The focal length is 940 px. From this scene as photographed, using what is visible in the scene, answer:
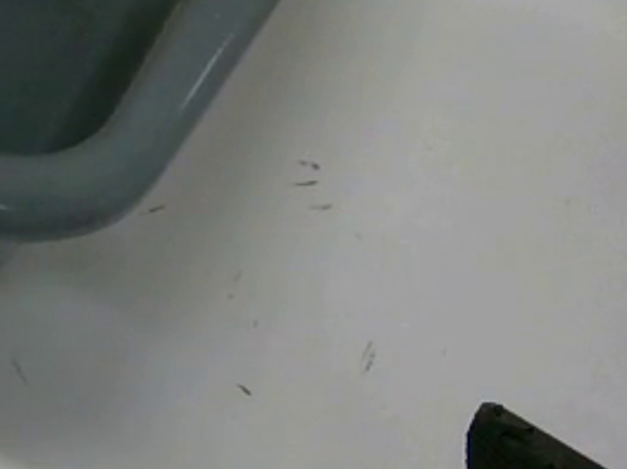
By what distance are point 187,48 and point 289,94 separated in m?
0.212

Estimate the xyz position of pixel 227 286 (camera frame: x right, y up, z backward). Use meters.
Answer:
(-0.038, -0.023, -0.410)

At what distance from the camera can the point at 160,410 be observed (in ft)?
1.220

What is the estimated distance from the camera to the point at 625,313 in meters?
0.520

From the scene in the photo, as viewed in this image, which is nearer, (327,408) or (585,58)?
(327,408)

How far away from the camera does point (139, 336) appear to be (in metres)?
0.381

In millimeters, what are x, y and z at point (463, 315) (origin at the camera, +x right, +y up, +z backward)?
(73, -40, -467)

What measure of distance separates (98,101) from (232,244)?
8.5 centimetres

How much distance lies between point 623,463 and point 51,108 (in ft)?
1.068

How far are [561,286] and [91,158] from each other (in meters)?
0.329

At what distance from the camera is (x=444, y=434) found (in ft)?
1.417

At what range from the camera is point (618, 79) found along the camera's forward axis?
604 mm

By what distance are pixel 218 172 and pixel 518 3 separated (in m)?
0.254

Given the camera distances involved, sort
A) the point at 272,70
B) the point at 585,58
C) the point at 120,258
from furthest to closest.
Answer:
the point at 585,58, the point at 272,70, the point at 120,258

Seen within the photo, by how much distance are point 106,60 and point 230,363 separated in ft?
0.478

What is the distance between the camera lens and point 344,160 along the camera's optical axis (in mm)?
472

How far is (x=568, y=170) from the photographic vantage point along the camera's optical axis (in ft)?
1.795

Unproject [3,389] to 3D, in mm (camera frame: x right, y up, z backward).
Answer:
(-118, -59, -345)

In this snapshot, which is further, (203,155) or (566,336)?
(566,336)

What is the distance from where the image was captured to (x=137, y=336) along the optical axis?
1.247 ft

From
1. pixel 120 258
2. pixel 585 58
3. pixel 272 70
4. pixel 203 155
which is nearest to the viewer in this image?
pixel 120 258

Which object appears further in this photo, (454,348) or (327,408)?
(454,348)

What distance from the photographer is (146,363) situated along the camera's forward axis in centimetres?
37.8
